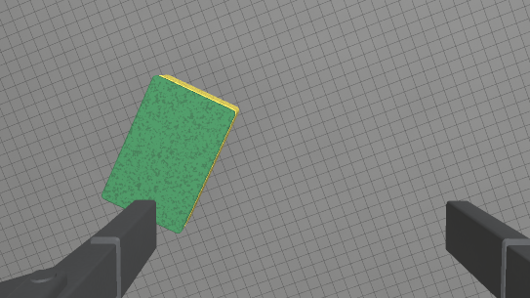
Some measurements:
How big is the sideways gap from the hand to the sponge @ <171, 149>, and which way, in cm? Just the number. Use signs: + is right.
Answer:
-8.4
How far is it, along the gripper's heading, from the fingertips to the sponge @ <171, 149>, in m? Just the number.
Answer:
0.166
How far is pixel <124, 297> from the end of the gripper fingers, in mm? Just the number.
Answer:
280
